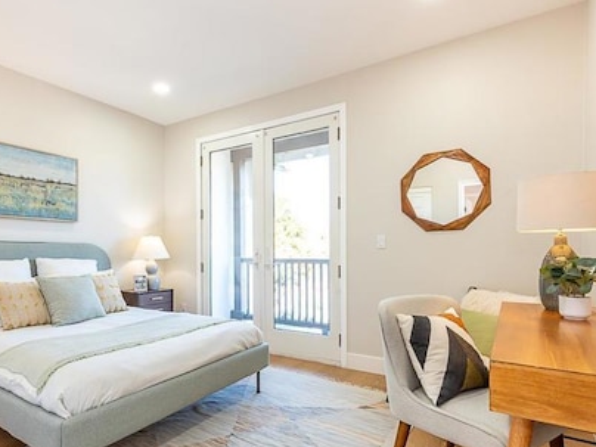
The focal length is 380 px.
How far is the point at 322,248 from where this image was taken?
3.79 metres

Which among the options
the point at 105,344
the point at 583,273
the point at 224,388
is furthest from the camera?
the point at 224,388

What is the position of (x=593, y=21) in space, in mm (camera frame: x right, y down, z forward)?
(1793, -1230, 2711)

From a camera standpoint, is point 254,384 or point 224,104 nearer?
point 254,384

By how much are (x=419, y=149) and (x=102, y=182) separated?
127 inches

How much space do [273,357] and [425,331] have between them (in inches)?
100

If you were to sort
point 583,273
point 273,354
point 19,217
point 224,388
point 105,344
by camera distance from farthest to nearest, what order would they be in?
point 273,354, point 19,217, point 224,388, point 105,344, point 583,273

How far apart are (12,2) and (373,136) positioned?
2.90 meters

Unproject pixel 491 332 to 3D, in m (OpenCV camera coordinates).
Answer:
(1.10, 0.65, 2.30)

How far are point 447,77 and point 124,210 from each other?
3499mm

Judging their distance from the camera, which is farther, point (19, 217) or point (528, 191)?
point (19, 217)

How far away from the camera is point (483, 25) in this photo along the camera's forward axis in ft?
10.3

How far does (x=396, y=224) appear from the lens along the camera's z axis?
3.41m

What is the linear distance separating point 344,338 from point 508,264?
1.46 metres

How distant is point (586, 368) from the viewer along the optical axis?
0.95m

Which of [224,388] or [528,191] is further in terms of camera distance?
[224,388]

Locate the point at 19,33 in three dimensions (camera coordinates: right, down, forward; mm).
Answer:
(-2117, -1435, 2707)

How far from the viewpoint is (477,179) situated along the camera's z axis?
3141mm

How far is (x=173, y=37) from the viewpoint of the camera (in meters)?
2.94

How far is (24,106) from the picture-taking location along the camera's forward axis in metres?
3.30

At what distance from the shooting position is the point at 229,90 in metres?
3.94

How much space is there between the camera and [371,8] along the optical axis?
2.80 meters

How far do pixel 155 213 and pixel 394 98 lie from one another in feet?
9.98
